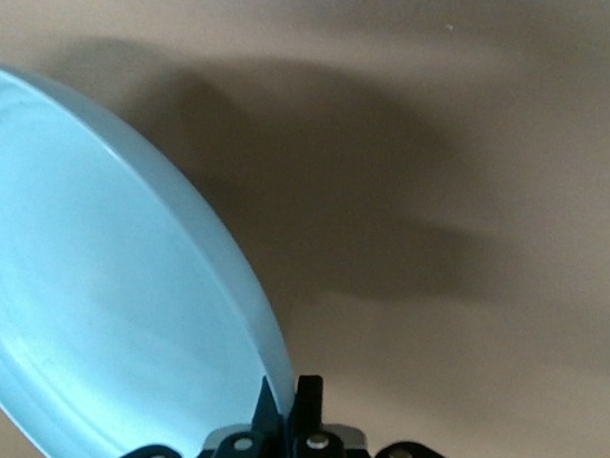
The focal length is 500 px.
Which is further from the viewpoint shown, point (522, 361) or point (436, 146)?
point (522, 361)

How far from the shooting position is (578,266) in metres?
0.168

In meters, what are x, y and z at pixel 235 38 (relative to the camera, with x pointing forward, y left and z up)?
(0.179, 0.025, 0.069)

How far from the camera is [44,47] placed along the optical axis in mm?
218

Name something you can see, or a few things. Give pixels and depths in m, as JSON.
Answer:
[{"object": "blue plate", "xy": [66, 280], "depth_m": 0.208}]

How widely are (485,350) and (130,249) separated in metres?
0.143

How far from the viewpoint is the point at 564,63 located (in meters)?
0.140

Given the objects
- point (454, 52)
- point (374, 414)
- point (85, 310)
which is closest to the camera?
point (454, 52)

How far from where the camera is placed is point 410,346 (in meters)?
0.215

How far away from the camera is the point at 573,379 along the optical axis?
190 mm

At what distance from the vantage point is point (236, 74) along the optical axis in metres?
0.186

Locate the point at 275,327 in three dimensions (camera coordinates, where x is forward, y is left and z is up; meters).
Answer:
(0.145, 0.008, -0.028)

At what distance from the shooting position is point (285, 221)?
0.689 ft

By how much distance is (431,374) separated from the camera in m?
0.217

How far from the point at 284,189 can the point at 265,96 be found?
38 mm

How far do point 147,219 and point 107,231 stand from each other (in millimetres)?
24

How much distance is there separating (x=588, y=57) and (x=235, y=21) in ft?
0.378

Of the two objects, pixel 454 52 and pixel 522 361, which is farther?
pixel 522 361
